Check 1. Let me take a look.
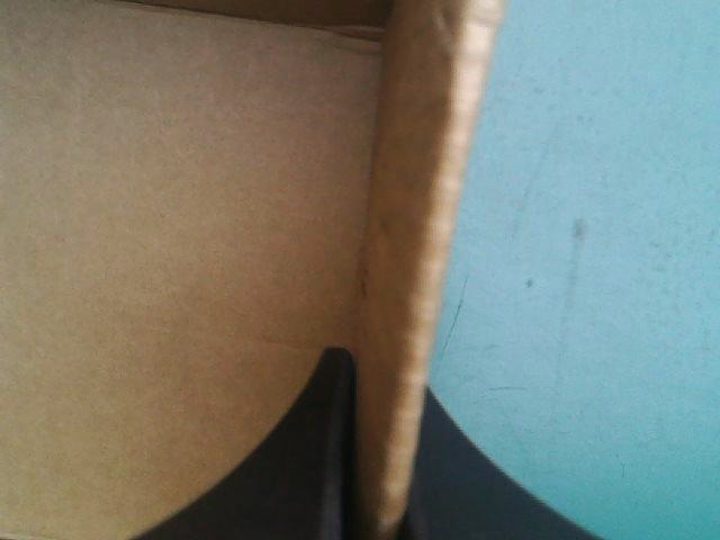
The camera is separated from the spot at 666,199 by 28.6 cm.
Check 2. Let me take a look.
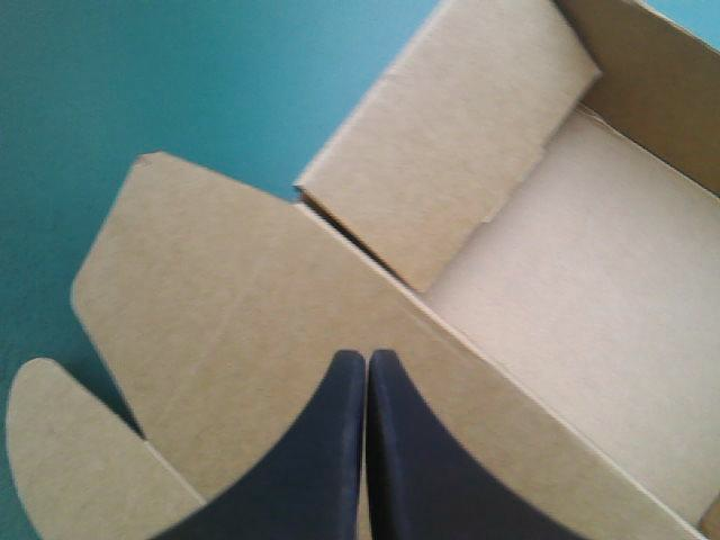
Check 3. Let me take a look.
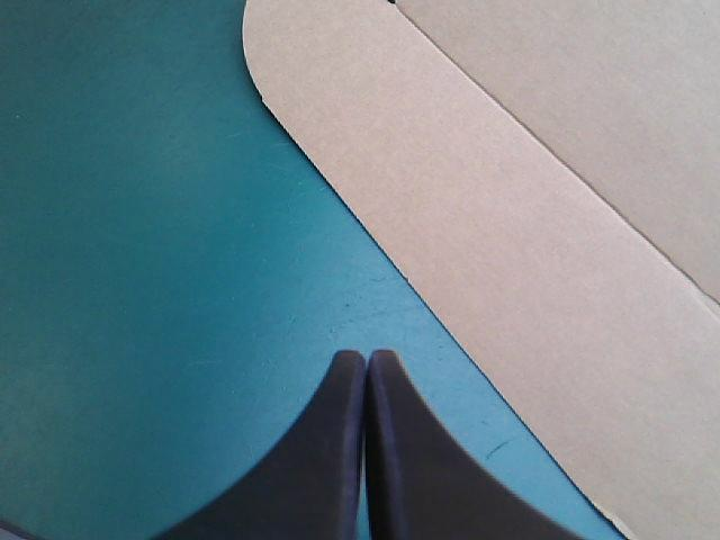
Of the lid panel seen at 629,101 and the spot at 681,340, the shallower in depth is the spot at 681,340.
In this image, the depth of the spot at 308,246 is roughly 29.4 cm.
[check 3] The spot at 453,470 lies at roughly 7.5 cm from the camera.
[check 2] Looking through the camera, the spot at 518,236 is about 37.1 cm away.
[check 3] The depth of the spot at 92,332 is 27.5 cm.
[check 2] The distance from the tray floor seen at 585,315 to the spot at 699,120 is 13.0 cm.
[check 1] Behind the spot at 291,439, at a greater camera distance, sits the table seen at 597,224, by 20.2 cm.
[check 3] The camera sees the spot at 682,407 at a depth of 25.4 cm.
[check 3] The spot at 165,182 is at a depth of 31.2 cm.
